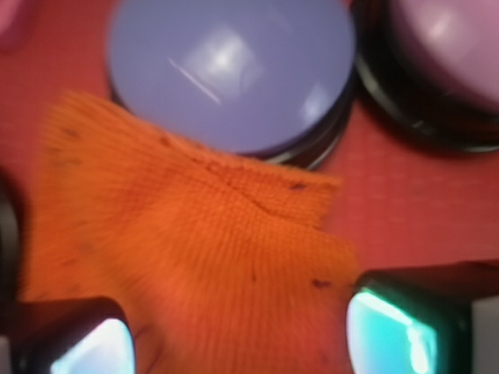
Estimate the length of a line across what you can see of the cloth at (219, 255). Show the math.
True size ≈ 10.2 cm
Opposite edges: (28, 255), (356, 256)
Apparent size = sqrt((356 - 28)^2 + (256 - 255)^2) = 328 px
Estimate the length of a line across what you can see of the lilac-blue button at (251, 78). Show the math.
True size ≈ 7.0 cm
Opposite edges: (109, 78), (350, 78)
Apparent size = 350 - 109 = 241 px
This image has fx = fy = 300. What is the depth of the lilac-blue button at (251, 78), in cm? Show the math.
Depth = focal length * true size / apparent size = 300 * 7.0 / 241 = 8.7 cm
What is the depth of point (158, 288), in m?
0.073
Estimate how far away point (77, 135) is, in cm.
7.9
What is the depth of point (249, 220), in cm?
8.0
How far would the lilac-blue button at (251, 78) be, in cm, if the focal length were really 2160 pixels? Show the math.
Depth = focal length * true size / apparent size = 2160 * 7.0 / 241 = 62.7 cm
